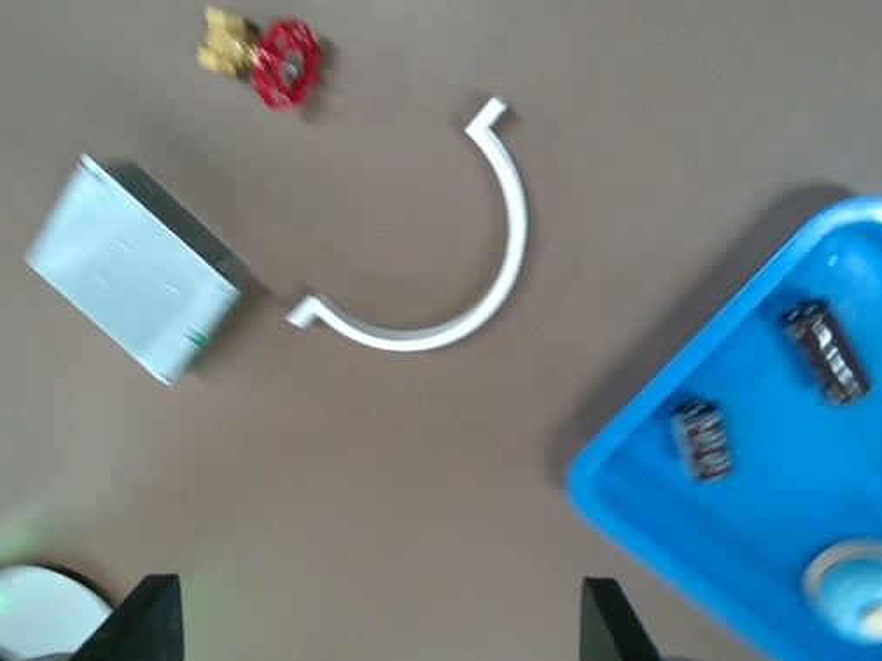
Using the camera on the wrist, should the hand be nudged up or down to point right at the metal box at <135, 266>?
up
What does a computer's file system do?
It organizes how data is stored and retrieved on a storage device.
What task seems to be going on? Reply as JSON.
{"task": "picking up objects and sorting them into a container"}
How far is the metal box at <135, 266> laterally from where the fingertips are, in centimeters? Digits only. Count right as positive.
-18.6
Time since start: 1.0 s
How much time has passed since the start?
1.0 s
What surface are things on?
A plain brownish surface
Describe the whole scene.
A camera looks down at a brown surface holding a silvery box, a curved white bar and a brass valve with a red wheel. On the right is a blue tray with two dark cylinders and a round item in it. Part of a white round object shows at the lower left, and dark gripper fingers show at the bottom edge.
